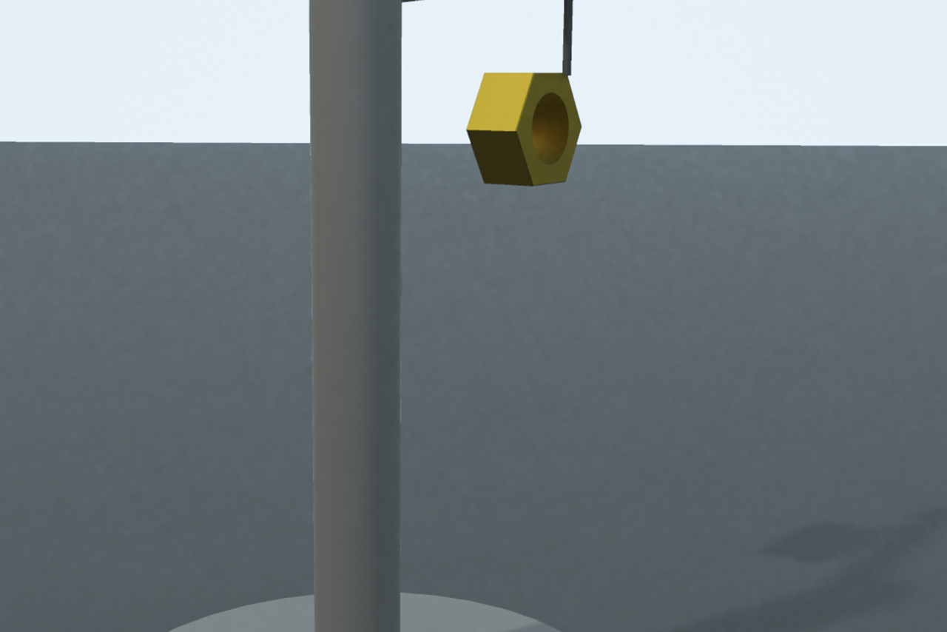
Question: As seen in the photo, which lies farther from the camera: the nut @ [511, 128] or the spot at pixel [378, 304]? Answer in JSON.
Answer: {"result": "nut @ [511, 128]"}

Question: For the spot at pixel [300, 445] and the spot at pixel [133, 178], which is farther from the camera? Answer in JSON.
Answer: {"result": "spot at pixel [133, 178]"}

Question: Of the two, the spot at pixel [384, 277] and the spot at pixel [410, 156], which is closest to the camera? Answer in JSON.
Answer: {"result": "spot at pixel [384, 277]"}

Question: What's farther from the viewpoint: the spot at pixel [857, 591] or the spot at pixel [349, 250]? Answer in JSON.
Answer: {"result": "spot at pixel [857, 591]"}

